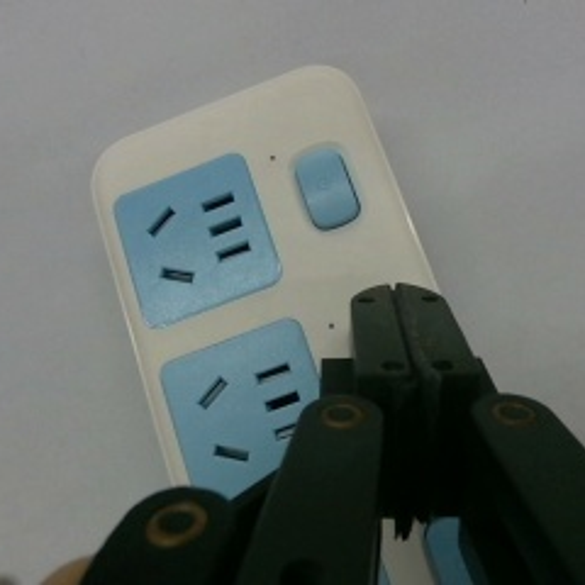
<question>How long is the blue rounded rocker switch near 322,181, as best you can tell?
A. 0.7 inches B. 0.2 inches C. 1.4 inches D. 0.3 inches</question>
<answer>A.</answer>
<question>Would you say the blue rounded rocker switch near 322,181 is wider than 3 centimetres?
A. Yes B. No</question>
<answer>B.</answer>
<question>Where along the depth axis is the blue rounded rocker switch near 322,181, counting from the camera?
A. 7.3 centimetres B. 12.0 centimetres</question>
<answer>B.</answer>
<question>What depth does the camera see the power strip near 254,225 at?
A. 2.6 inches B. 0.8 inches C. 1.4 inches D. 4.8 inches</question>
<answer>D.</answer>
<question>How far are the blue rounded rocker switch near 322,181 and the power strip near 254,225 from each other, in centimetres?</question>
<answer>1.9 centimetres</answer>
